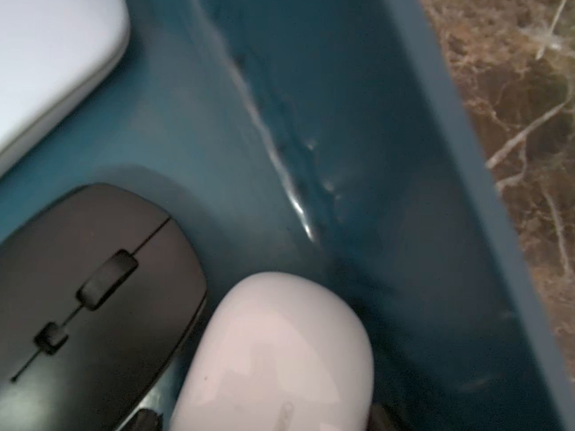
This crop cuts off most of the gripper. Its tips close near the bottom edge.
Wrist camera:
The up/down move of the end effector in its own frame that lines it up with the dark teal storage box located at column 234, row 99 is 3 inches up.
Relative to the gripper's fingertips, the black mouse located at column 45, row 349 is positioned 2 inches to the left, 1 inch up and 0 inches back.
In this image, the dark teal storage box sits on the gripper's left.
Measured from the camera, the dark teal storage box is 4 inches away.
